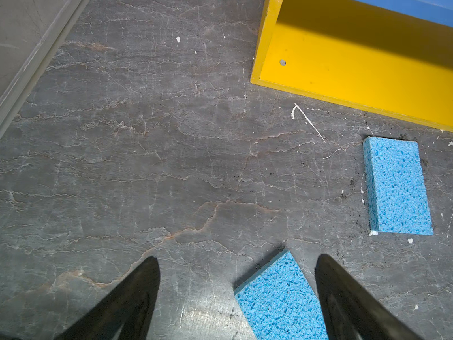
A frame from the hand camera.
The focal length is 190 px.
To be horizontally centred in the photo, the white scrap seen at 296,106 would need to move left.
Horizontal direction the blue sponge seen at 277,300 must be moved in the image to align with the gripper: left.
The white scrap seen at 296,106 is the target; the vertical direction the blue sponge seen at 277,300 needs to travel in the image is up.
